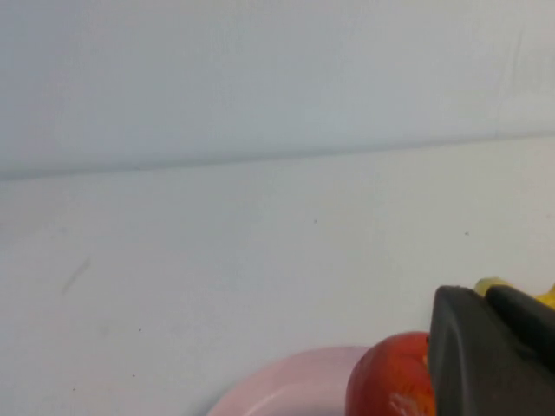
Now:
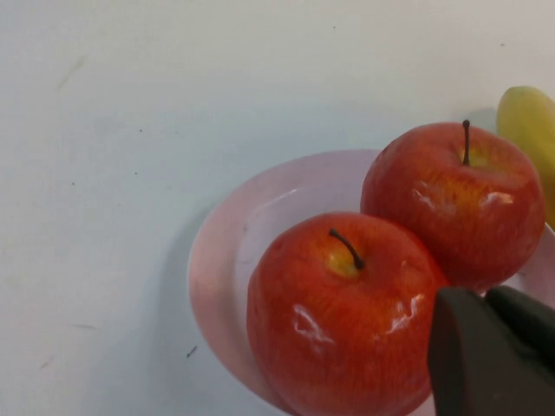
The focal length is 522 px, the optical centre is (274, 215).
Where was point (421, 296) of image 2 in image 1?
out of view
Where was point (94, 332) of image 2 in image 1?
out of view
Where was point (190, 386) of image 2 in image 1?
out of view
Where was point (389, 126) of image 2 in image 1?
[368, 320]
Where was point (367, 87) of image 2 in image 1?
[345, 282]
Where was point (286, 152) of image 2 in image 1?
[275, 350]
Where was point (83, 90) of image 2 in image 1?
[86, 296]
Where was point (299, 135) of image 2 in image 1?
[286, 332]
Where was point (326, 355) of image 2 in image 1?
out of view
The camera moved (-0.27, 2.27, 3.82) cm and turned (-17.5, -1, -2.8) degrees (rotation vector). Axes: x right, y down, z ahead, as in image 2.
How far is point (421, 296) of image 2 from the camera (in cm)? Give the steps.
Same point in image 1: out of view, so can't triangulate
Depth ≈ 17.4 cm
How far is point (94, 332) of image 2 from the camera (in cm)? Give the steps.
Same point in image 1: out of view, so can't triangulate
Depth ≈ 26.0 cm
